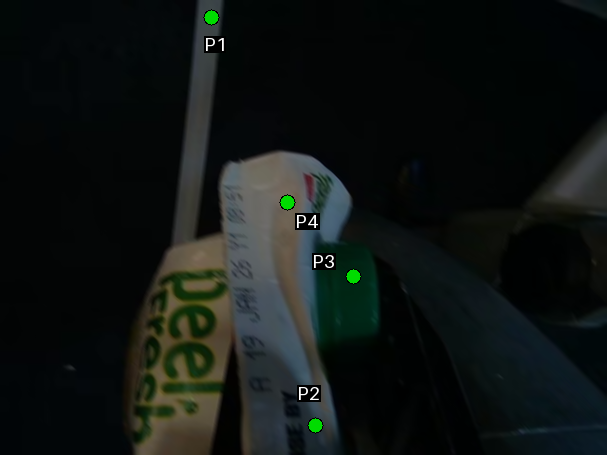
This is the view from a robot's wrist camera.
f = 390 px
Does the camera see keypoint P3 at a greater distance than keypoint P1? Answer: no
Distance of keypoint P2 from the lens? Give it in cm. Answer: 6.2 centimetres
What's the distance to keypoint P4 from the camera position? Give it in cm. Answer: 8.2 centimetres
